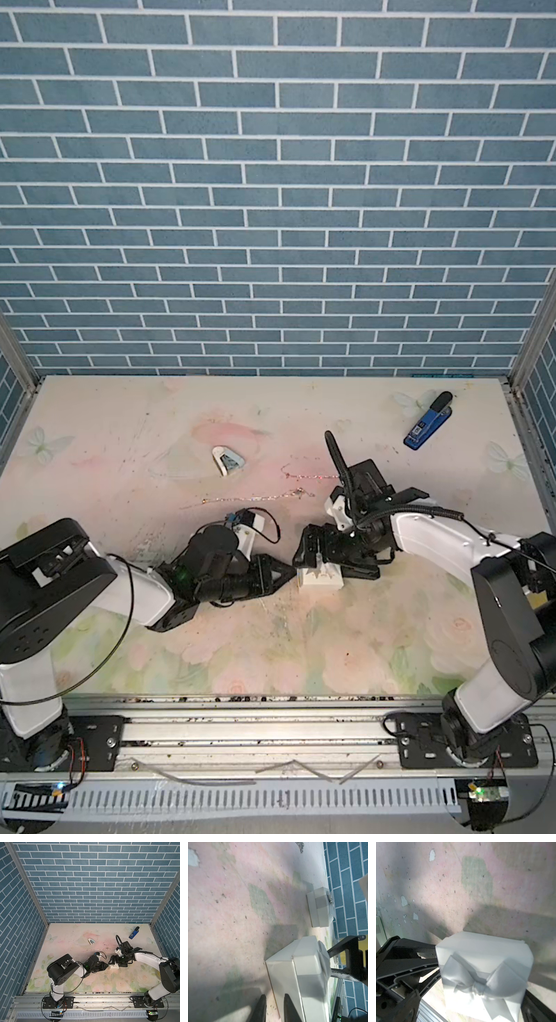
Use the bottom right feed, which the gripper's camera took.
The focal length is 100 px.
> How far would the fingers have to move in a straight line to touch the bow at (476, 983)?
0.8 inches
